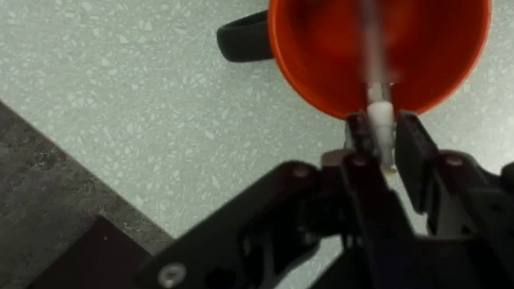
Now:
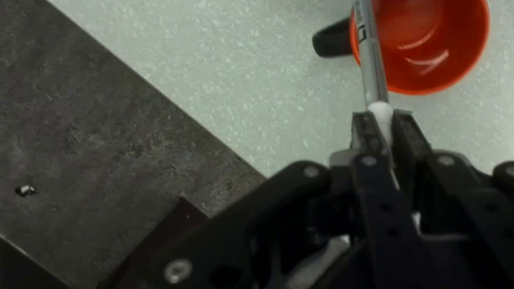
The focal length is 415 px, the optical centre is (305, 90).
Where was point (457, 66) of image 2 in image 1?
[434, 91]
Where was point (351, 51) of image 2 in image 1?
[275, 59]
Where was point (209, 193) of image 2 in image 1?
[133, 211]
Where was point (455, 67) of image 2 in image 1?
[431, 92]
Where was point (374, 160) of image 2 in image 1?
on the gripper
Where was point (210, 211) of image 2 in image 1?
[133, 232]
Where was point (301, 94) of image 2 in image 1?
[211, 116]
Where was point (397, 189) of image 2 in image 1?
on the gripper
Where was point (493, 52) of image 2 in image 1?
[475, 72]
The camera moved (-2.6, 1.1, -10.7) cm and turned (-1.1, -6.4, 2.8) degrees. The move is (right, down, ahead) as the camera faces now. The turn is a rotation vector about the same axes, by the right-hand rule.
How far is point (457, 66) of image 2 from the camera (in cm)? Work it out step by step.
In image 1: (434, 91)
Lens distortion: small
Corrected for the turn = (434, 91) rotated by (1.1, 6.4, -2.8) degrees = (487, 75)
Parallax in x = 487 - 457 = 30 px
Pixels from centre = 487 - 305 = 182 px
Depth = (focal length * move right - pixels from centre * move ahead) / parallax = (415 * (-2.6) - 182 * (-10.7)) / 30 = (-1079 - (-1947.4)) / 30 = 868.4 / 30 = 28.9 cm
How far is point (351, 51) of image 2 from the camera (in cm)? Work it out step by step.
In image 1: (275, 59)
Lens distortion: small
Corrected for the turn = (275, 59) rotated by (1.1, 6.4, -2.8) degrees = (320, 51)
Parallax in x = 320 - 351 = -31 px
Pixels from centre = 320 - 305 = 15 px
Depth = (focal length * move right - pixels from centre * move ahead) / parallax = (415 * (-2.6) - 15 * (-10.7)) / (-31) = (-1079 - (-160.5)) / (-31) = -918.5 / (-31) = 29.6 cm
